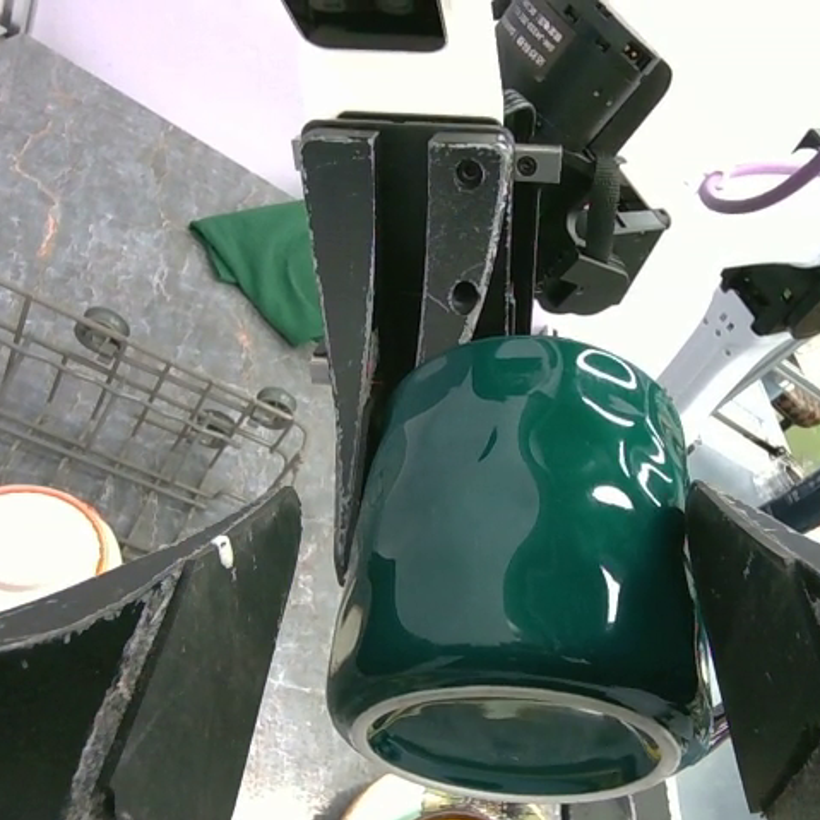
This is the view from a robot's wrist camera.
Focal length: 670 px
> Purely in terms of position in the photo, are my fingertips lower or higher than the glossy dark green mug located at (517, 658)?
Higher.
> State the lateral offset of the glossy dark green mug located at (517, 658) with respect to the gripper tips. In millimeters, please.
5 mm to the right.
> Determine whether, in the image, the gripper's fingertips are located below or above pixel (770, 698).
Above.
